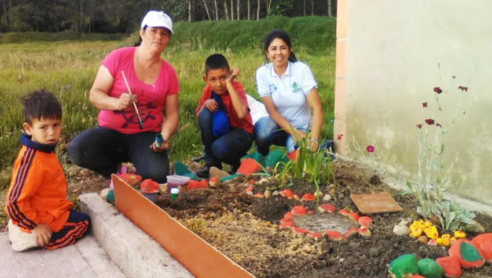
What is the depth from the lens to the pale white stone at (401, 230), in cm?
222.9
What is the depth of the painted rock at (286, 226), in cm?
241.2
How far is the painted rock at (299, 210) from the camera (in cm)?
261.9
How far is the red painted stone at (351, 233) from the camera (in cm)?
225.6
